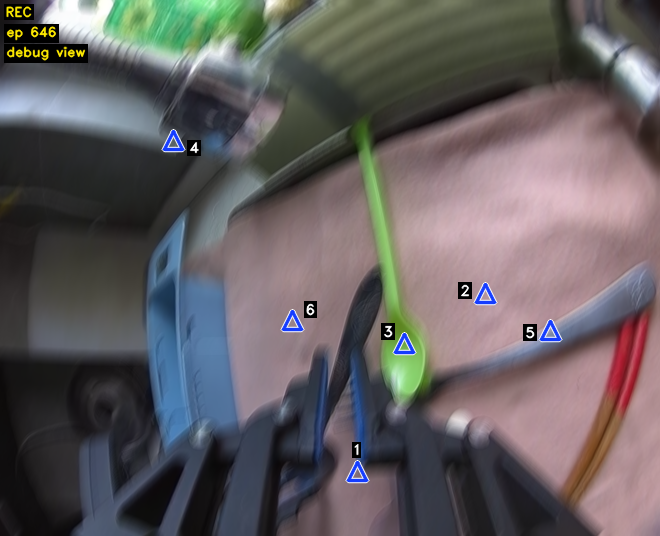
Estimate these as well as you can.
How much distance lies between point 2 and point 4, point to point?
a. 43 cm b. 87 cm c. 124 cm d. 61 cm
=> a
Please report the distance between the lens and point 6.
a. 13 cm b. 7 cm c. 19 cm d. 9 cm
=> c
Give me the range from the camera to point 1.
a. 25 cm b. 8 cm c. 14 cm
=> c
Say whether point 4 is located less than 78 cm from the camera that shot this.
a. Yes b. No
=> a
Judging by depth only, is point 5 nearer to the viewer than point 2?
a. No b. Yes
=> b
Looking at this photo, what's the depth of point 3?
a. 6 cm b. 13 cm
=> b
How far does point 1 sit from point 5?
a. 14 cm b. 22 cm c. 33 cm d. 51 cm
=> a
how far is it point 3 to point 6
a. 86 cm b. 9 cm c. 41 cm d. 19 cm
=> b
